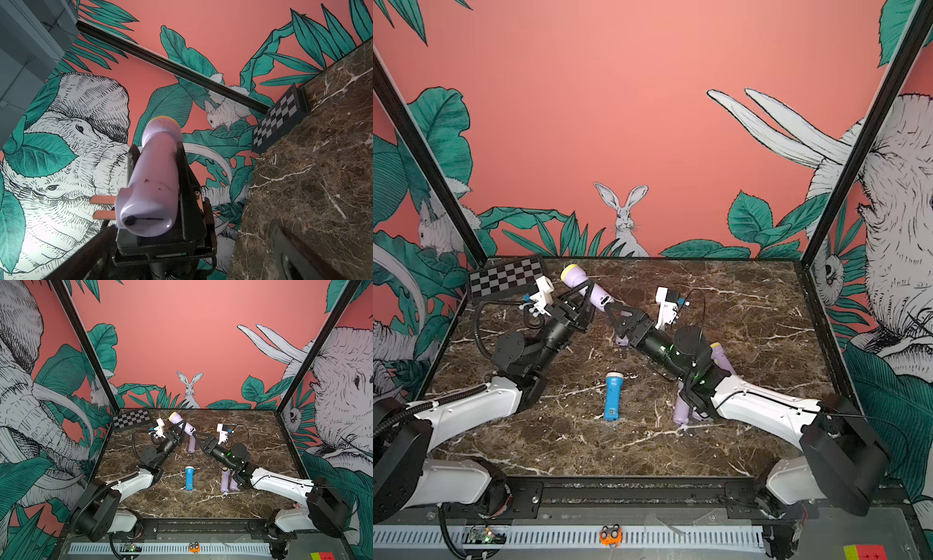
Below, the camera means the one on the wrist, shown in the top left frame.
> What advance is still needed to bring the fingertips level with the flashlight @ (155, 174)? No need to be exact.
Approximately 1 inch
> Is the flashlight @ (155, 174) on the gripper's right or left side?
Left
